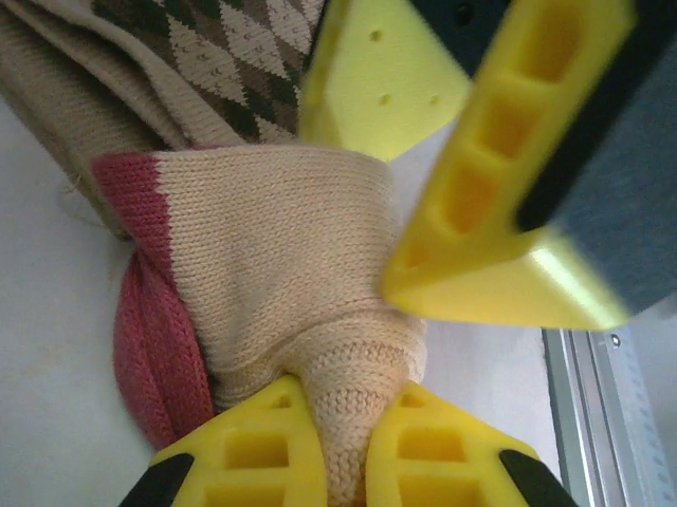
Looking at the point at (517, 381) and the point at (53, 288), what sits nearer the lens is the point at (53, 288).
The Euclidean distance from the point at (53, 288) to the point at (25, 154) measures 0.033 meters.
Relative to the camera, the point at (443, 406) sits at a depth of 0.076 meters.
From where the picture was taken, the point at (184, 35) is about 0.131 meters away.
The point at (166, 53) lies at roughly 0.123 meters from the camera.
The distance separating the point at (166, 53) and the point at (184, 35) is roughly 0.012 meters.
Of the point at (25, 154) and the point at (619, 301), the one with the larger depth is the point at (25, 154).
